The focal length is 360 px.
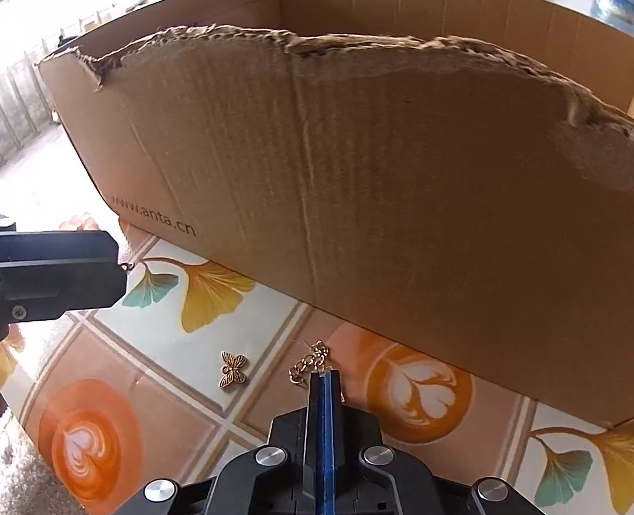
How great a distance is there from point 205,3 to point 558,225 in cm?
25.0

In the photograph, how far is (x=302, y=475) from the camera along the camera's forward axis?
74 mm

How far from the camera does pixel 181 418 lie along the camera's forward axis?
0.118 meters

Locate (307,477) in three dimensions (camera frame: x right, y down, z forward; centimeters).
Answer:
(-0.3, 5.1, 7.3)

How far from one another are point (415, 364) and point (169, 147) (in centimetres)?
11.8

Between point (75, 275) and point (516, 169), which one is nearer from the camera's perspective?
point (516, 169)

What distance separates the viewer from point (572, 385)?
9.2 cm

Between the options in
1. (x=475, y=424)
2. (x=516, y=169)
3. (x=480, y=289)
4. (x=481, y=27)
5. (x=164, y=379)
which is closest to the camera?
(x=516, y=169)

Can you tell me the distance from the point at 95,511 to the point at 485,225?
0.532 ft

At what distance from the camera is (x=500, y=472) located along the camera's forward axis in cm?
9.5

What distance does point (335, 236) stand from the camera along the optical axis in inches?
4.10

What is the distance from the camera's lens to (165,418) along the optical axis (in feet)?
0.387

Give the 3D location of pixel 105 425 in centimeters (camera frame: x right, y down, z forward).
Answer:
(-8.7, 6.5, 11.6)

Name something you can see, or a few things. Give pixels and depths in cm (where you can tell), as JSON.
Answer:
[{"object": "cardboard box", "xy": [436, 194], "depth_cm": 7.4}, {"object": "small gold butterfly charm", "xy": [233, 370], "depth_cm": 13.0}, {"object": "thin gold chain", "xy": [306, 361]}]

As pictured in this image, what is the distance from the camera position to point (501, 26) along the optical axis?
18.8cm

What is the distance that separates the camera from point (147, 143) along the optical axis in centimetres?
11.7

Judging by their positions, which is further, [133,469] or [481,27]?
[481,27]

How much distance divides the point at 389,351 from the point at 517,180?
0.087 m
